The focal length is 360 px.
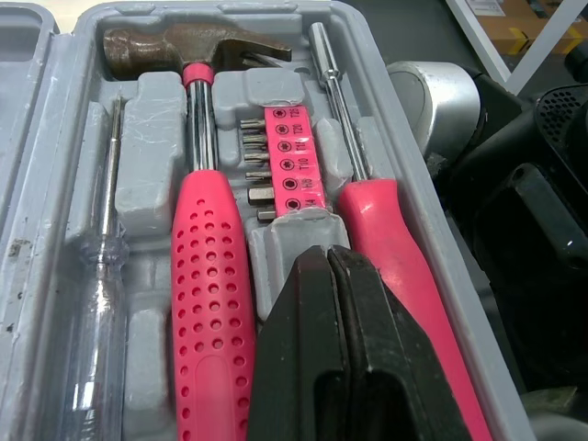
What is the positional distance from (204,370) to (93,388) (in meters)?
0.028

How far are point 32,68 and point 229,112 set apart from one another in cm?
6.7

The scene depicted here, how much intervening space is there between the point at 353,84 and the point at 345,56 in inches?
0.58

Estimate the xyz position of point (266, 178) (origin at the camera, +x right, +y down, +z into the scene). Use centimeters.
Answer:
(-1.0, -1.3, 11.7)

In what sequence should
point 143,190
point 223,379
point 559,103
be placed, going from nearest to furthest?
point 223,379 → point 143,190 → point 559,103

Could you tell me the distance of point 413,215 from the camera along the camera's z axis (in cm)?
11.3

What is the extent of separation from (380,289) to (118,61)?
128mm

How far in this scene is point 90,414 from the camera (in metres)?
0.083

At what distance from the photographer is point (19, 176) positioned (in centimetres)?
9.9

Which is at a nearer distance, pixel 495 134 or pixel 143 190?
pixel 143 190

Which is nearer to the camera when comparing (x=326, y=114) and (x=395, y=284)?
(x=395, y=284)

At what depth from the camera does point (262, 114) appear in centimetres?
12.8

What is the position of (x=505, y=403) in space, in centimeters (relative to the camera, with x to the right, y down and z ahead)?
(5.0, 4.4, 8.6)

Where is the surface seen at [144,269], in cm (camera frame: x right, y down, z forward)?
(-4.4, 1.4, 10.4)

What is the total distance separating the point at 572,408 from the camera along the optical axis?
6.82 inches

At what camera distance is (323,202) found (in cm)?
11.2

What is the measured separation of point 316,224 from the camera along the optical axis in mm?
104

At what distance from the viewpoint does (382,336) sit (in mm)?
62

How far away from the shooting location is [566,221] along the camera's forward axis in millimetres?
164

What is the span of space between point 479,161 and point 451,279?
0.146 metres

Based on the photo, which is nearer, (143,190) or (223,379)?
(223,379)

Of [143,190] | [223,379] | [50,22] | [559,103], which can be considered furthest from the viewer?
[559,103]

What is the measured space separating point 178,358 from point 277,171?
60 millimetres
